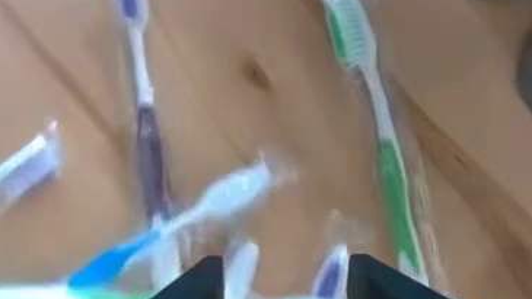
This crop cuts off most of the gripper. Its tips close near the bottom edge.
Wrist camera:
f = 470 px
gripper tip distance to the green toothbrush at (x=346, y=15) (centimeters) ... 14.3
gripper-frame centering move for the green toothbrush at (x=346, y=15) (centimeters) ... 3.1 to the right, 5.8 up
